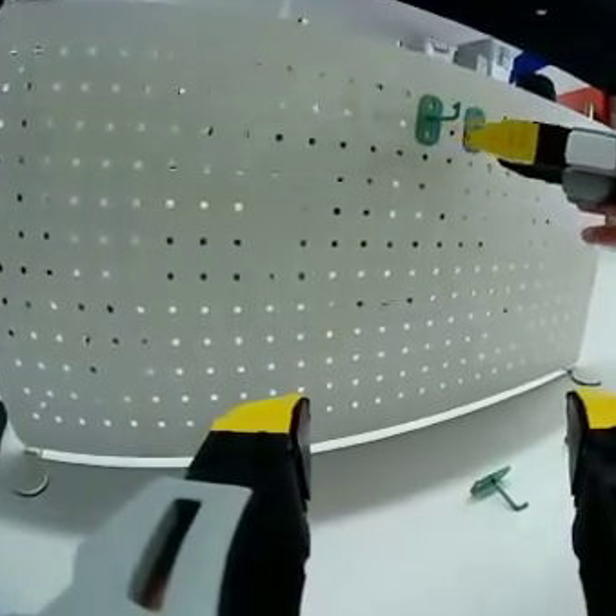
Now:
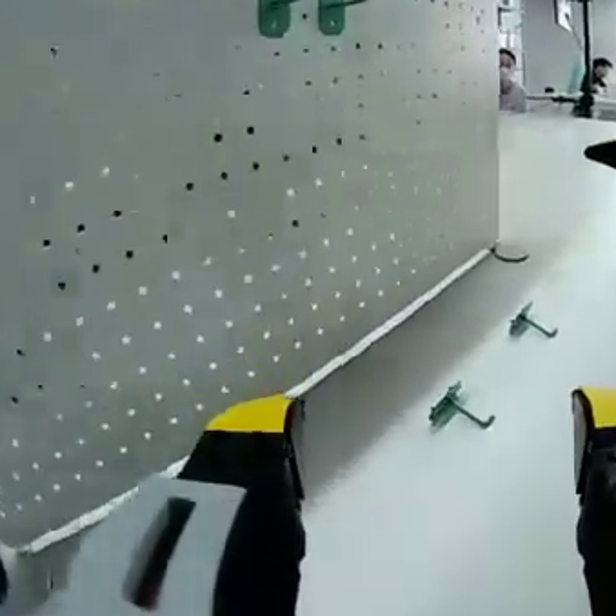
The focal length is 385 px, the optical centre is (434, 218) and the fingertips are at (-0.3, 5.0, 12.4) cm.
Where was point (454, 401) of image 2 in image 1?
[498, 482]
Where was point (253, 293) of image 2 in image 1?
[329, 347]
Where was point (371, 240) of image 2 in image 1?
[448, 336]
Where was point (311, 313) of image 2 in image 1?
[375, 382]
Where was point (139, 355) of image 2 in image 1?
[212, 357]
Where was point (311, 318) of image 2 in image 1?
[373, 386]
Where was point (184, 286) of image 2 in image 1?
[273, 319]
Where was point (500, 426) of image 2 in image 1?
[533, 512]
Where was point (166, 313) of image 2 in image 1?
[249, 335]
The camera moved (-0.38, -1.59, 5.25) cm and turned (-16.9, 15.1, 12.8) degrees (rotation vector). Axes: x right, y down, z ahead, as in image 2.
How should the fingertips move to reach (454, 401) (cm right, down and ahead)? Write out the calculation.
Match in image 1: (498, 482)
Lens distortion: too large to triangulate
Depth by eye ≈ 29.3 cm
Right of the camera ≈ 1.7 cm
Down from the camera ≈ 15.1 cm
From the fingertips = (right, down, depth) - fingertips = (1.7, 15.1, 29.3) - (-0.3, 5.0, 12.4) = (2.0, 10.1, 16.9) cm
Would the fingertips close on that exact spot? no
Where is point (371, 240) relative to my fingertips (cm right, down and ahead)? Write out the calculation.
Match in image 1: (448, 336)
Lens distortion: too large to triangulate
Depth by eye ≈ 35.5 cm
Right of the camera = (x - centre x) * depth / focal length = (371 - 434) * 35.5 / 385 = -5.8 cm
Down from the camera = (y - centre y) * depth / focal length = (240 - 218) * 35.5 / 385 = 2.0 cm
From the fingertips = (right, down, depth) - fingertips = (-5.8, 2.0, 35.5) - (-0.3, 5.0, 12.4) = (-5.5, -3.0, 23.1) cm
Would the fingertips close on that exact spot? no
